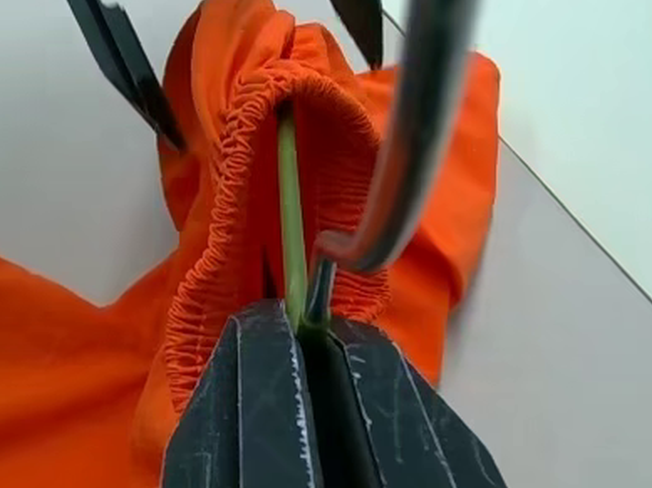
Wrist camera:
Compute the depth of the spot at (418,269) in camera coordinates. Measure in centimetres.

27.0cm

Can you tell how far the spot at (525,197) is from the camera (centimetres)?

34.9cm

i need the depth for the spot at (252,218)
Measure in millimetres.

121mm

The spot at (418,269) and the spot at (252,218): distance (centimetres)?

15.8cm

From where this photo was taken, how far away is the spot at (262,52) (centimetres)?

14.5cm

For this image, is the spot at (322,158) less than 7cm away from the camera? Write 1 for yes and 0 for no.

0

